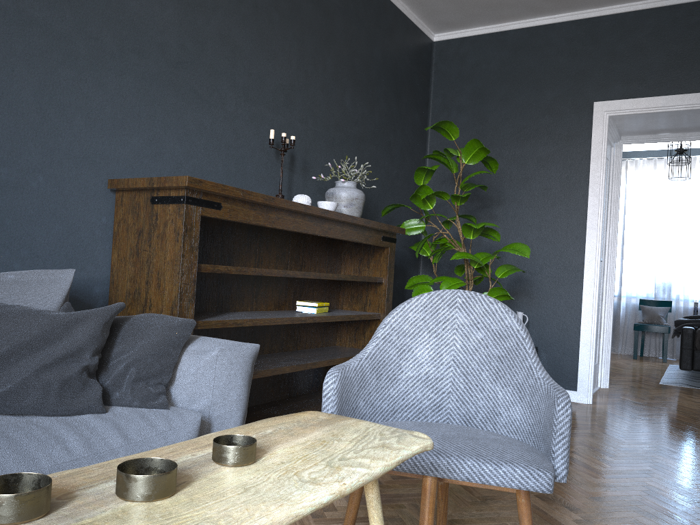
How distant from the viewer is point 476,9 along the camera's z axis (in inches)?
187

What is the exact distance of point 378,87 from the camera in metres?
4.49

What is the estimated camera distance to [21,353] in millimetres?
1550

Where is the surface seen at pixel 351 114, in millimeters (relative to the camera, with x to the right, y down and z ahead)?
(12, -1087, 4177)

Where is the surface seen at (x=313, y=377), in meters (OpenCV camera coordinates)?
(-0.23, 0.67, 3.84)

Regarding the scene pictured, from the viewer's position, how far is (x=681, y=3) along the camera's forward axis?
436 centimetres

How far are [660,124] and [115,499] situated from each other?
206 inches

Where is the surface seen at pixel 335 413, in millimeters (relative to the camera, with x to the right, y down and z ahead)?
(-38, 383, 1647)

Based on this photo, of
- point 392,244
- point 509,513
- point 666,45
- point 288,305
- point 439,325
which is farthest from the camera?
point 666,45

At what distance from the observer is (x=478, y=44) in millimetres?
5116

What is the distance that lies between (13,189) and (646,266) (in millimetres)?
8311

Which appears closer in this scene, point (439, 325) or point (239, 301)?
point (439, 325)

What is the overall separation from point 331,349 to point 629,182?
6.60 metres

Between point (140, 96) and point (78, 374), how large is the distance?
4.83ft

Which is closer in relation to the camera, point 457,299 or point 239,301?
point 457,299

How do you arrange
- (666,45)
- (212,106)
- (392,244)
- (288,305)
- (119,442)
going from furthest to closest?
(666,45) > (392,244) > (288,305) > (212,106) > (119,442)

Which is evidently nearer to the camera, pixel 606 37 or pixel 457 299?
pixel 457 299

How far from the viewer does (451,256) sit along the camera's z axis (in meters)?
5.16

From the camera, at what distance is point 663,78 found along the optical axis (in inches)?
173

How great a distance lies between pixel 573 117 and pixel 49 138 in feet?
12.5

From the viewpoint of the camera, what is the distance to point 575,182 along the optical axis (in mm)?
4673

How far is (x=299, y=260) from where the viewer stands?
12.0 feet

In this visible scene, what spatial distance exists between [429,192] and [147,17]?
201 cm
